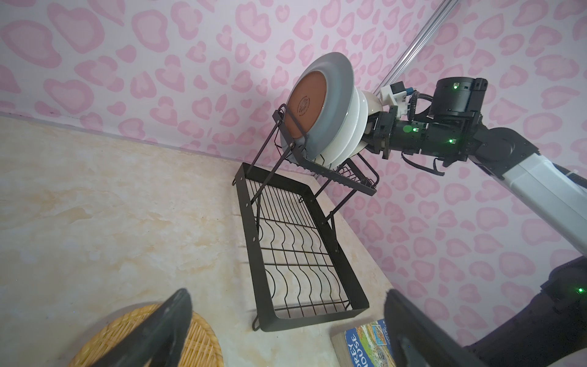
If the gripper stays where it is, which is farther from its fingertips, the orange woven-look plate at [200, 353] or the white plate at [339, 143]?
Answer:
white plate
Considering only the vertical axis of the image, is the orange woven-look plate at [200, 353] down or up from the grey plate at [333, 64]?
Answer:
down
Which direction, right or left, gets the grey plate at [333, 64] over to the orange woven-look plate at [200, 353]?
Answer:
left
